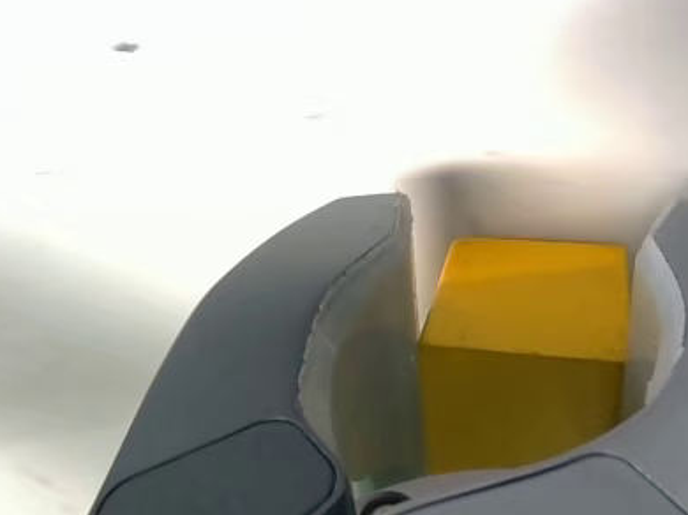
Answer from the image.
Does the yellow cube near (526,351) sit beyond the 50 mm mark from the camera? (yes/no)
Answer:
yes
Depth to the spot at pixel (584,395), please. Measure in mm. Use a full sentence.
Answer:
The spot at pixel (584,395) lies at roughly 119 mm from the camera.
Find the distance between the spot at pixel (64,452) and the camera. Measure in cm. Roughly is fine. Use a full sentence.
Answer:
In camera coordinates, the spot at pixel (64,452) has a depth of 28 cm.
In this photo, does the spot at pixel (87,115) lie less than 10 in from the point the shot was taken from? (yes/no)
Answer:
yes
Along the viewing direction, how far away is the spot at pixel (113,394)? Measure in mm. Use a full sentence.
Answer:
The range from the camera to the spot at pixel (113,394) is 248 mm.
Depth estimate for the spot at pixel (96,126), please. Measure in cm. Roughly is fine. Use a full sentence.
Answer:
The camera sees the spot at pixel (96,126) at a depth of 19 cm.
